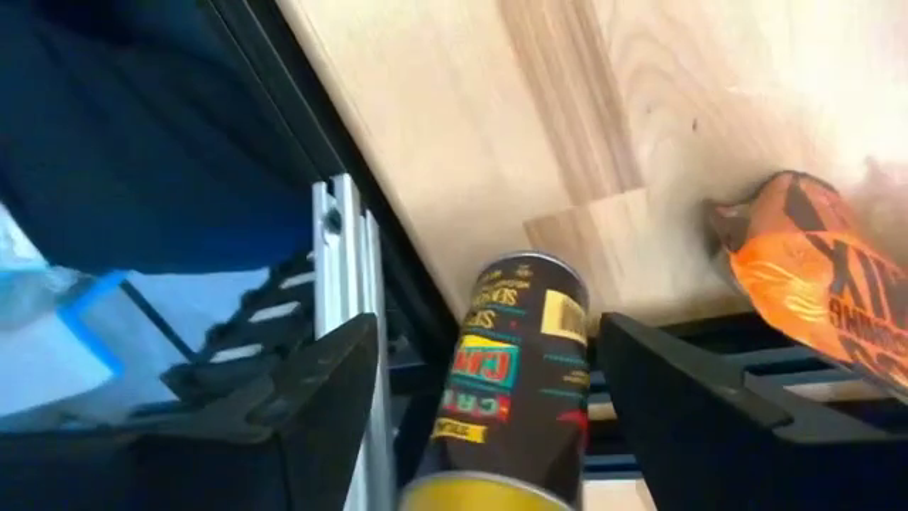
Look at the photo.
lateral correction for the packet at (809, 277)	right
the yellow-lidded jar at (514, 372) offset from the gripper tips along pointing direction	2 centimetres
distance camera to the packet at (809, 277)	10 centimetres
